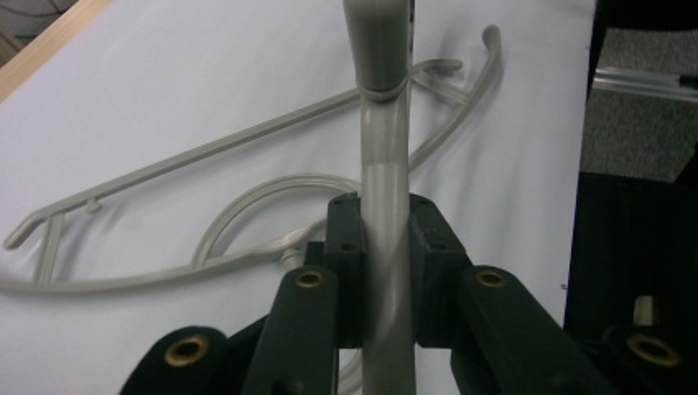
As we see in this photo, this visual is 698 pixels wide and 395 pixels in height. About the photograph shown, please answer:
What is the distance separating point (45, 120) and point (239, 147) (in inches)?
7.67

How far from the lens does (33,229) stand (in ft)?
0.822

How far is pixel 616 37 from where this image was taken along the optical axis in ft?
3.691

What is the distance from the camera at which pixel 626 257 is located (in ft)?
0.825

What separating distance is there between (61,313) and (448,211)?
257mm

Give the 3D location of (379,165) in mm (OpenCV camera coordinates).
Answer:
(9, -9, 104)

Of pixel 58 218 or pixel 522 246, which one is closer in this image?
pixel 522 246

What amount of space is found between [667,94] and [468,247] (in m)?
1.174

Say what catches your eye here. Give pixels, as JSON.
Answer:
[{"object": "grey plastic hanger", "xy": [382, 157]}]

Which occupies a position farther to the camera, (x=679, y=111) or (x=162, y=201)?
(x=679, y=111)

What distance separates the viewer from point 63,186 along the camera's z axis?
27.9cm

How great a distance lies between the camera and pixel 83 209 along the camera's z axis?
0.267 meters

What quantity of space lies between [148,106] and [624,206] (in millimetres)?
406

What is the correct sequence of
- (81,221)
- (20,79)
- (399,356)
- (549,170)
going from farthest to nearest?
(20,79), (81,221), (549,170), (399,356)

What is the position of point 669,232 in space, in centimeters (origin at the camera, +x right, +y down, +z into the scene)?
(22.7, 2.5, 25.2)

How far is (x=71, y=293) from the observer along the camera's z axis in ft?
0.753

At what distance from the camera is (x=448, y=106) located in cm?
27.5

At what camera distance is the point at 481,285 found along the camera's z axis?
0.226ft
